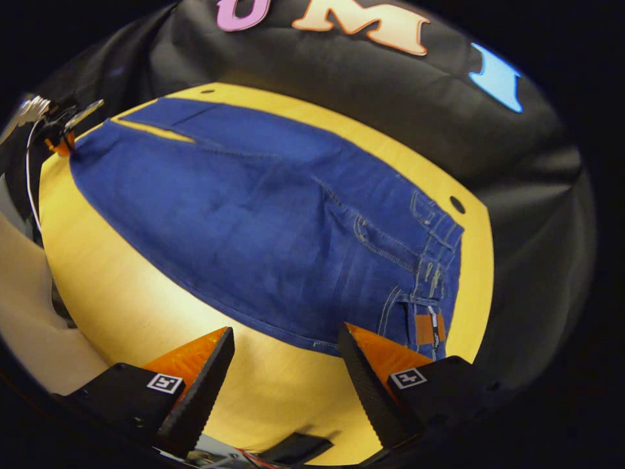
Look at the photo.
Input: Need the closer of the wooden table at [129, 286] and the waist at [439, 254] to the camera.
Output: That would be the wooden table.
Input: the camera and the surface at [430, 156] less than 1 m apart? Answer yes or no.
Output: yes
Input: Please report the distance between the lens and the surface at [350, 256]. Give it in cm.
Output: About 23.6 cm.
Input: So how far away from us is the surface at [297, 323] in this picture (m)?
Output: It's roughly 0.187 m from the lens.
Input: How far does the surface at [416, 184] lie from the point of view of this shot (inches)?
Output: The surface at [416, 184] sits about 14.4 in away.
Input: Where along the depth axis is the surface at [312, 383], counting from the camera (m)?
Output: 0.157 m or so.
